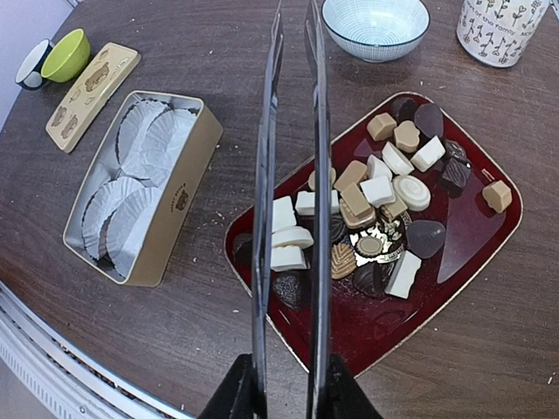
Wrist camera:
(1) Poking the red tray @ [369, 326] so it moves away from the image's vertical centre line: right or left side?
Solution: left
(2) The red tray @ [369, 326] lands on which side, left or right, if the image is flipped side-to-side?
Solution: left
